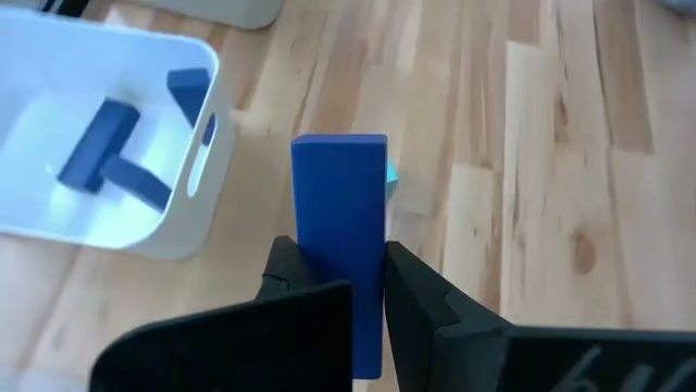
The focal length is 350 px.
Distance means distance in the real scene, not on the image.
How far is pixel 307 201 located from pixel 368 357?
51 millimetres

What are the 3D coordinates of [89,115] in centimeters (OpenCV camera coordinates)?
(-22.0, -7.0, 29.4)

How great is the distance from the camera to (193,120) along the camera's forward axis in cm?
24.9

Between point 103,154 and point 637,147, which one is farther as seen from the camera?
point 637,147

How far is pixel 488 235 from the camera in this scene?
277mm

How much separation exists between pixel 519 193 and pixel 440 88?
117 mm

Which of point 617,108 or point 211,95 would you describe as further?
point 617,108

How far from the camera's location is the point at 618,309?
260 millimetres

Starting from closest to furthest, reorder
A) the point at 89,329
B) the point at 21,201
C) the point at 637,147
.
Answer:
the point at 89,329 → the point at 21,201 → the point at 637,147

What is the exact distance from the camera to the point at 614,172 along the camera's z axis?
30.0cm

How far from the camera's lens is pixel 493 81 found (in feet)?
1.08

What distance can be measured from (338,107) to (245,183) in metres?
0.10

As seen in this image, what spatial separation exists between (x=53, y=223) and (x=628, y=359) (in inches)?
13.31

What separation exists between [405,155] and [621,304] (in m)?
0.20

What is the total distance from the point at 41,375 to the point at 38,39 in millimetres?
230

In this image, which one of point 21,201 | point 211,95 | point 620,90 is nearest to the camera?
point 211,95

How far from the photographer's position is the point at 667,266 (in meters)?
0.27

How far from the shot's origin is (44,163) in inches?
10.91

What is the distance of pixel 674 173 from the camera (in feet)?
0.99

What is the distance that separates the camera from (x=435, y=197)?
0.938 ft

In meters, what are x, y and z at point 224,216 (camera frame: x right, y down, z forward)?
(-0.098, 0.013, 0.273)

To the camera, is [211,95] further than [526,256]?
No

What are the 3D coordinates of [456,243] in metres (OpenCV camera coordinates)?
(0.082, 0.034, 0.273)
